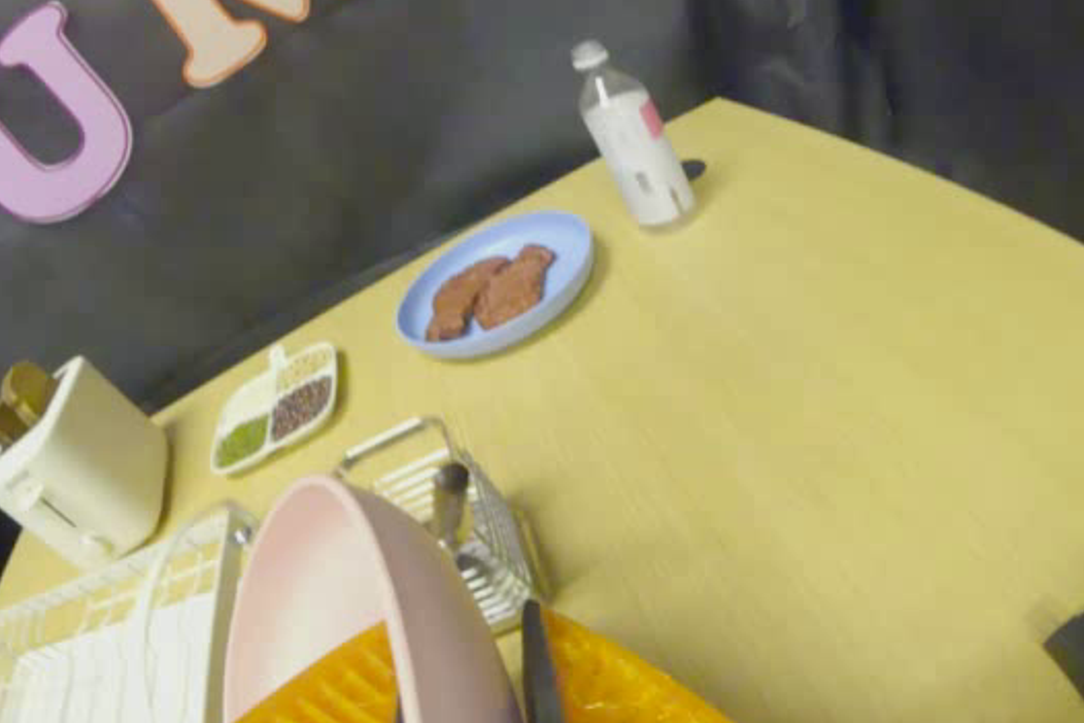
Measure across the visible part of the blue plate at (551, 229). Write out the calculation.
Physical size ~ 20.6 cm
Edges: (404, 337), (590, 234)
Size in pixels = sqrt((590 - 404)**2 + (337 - 234)**2) = 213 px
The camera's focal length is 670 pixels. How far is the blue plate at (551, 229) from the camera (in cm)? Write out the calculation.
Depth = focal length * physical size / size in pixels = 670 * 20.6 / 213 = 64.8 cm
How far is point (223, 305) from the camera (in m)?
0.934
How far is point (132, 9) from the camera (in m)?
0.664
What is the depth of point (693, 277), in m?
0.517
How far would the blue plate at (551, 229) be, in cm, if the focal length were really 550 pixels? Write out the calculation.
Depth = focal length * physical size / size in pixels = 550 * 20.6 / 213 = 53.2 cm
